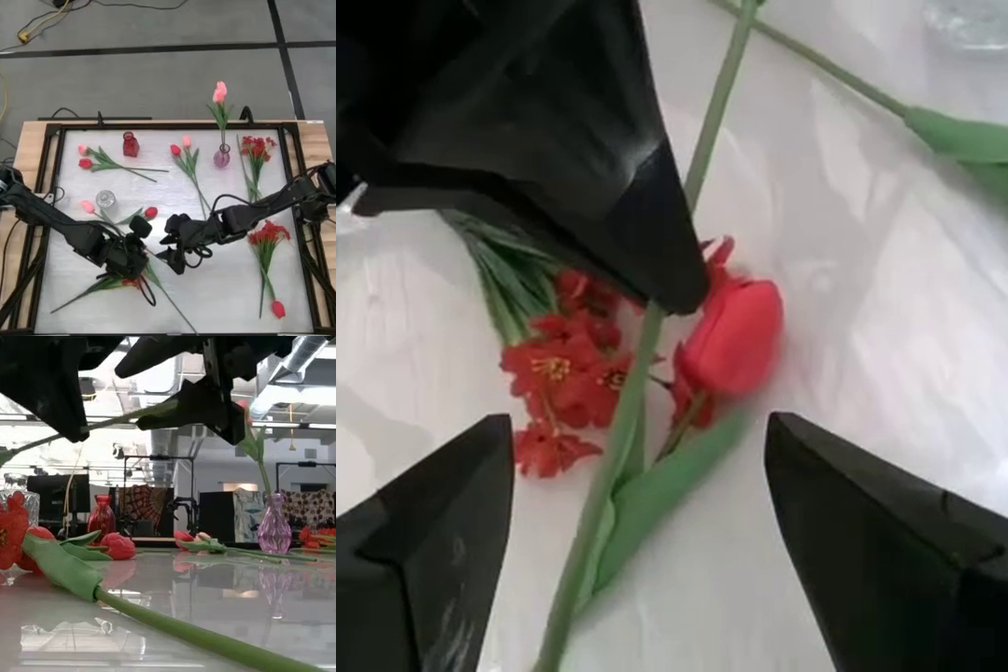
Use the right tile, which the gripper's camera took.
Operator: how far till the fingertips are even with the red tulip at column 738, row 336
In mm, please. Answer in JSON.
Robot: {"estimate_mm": 110}
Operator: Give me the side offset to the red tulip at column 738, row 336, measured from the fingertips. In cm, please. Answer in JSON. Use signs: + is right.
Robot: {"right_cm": 4.5}
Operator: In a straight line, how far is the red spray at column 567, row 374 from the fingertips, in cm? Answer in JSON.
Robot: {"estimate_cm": 12.0}
